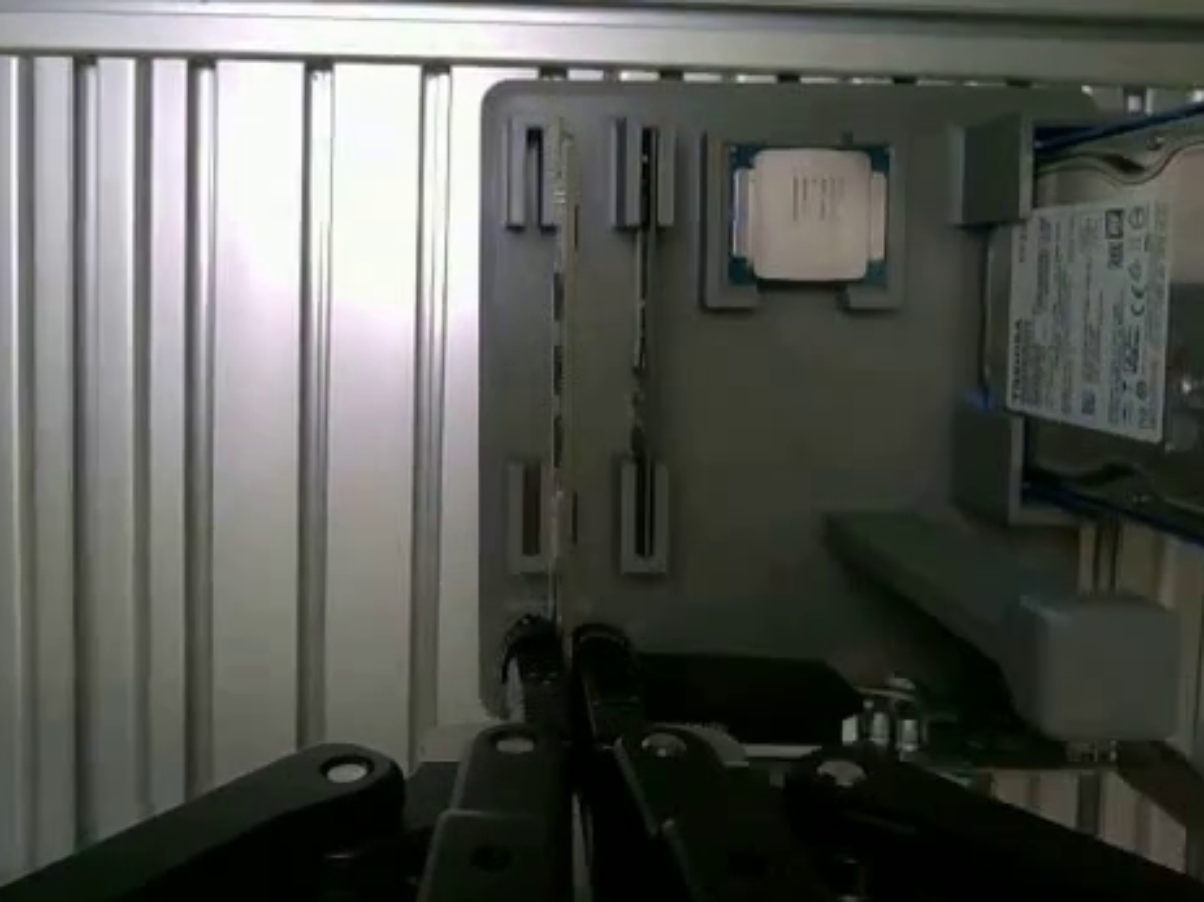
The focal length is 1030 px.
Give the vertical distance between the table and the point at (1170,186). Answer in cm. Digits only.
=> 10.5
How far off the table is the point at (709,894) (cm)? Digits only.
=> 27.2
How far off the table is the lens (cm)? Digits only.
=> 34.8
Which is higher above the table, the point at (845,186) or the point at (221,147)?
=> point at (845,186)
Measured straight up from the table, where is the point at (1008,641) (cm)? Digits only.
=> 13.1
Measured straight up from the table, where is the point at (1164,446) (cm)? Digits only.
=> 10.7
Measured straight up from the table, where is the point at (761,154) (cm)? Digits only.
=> 2.3
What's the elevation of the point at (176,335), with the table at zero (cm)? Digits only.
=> 0.0
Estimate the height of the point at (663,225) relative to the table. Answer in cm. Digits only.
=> 2.9
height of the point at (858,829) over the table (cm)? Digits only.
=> 25.6
